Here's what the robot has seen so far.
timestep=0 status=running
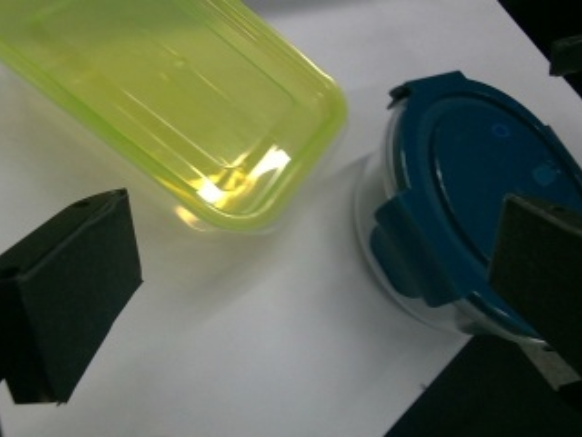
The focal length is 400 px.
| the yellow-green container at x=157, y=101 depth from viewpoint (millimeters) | 164 |
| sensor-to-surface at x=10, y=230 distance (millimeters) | 162 |
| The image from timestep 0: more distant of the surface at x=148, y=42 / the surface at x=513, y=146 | surface at x=513, y=146 |
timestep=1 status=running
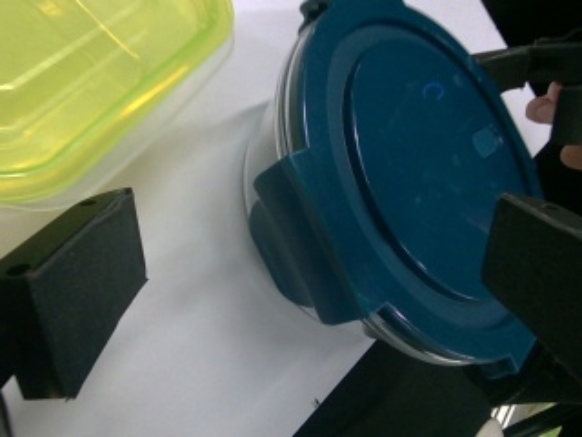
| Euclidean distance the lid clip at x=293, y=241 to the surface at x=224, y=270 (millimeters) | 52 |
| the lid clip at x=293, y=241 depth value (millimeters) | 121 |
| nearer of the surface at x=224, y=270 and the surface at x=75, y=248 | surface at x=75, y=248 |
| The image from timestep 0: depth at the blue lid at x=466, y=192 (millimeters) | 186 |
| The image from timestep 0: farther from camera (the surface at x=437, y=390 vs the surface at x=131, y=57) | surface at x=437, y=390 |
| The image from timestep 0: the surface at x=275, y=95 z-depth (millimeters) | 192 |
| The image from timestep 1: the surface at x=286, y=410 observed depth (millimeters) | 160 |
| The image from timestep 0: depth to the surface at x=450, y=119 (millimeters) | 205 |
